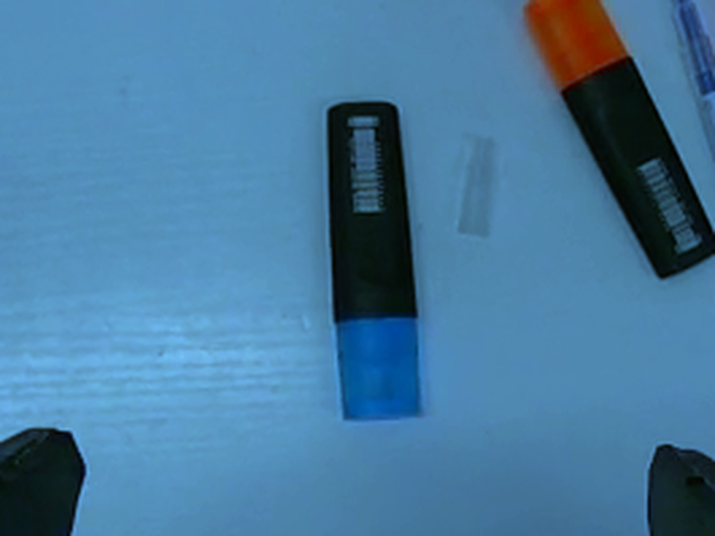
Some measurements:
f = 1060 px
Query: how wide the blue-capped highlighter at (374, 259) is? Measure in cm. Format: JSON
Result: {"result_cm": 2.7}
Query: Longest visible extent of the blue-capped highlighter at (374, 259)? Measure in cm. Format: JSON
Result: {"result_cm": 10.4}
